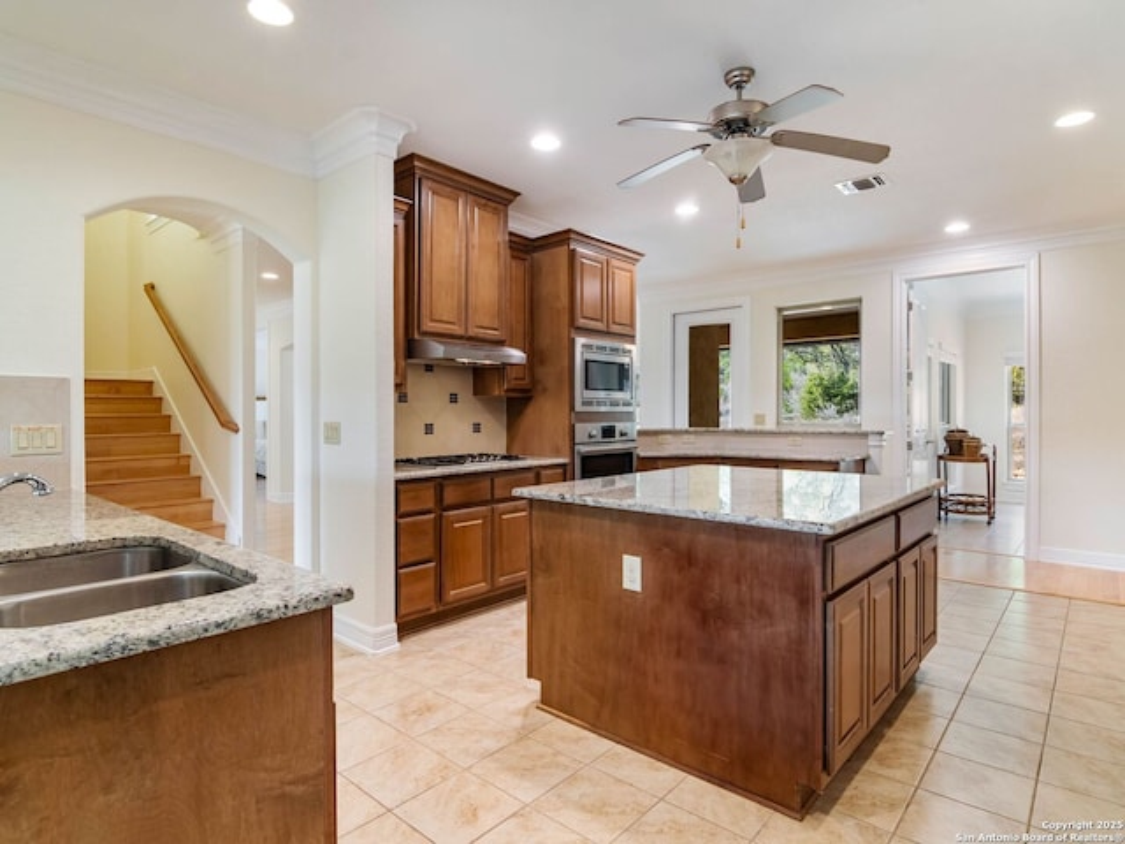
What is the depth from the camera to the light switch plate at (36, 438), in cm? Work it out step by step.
Opposite edges: (10, 440), (63, 439)
True size parallel to the image plane ≈ 21.3 cm
Size in pixels = √((63 - 10)² + (440 - 439)²) = 53 px
Focal length ≈ 630 px
Distance = focal length × true size / size in pixels = 630 × 21.3 / 53 = 253.2 cm
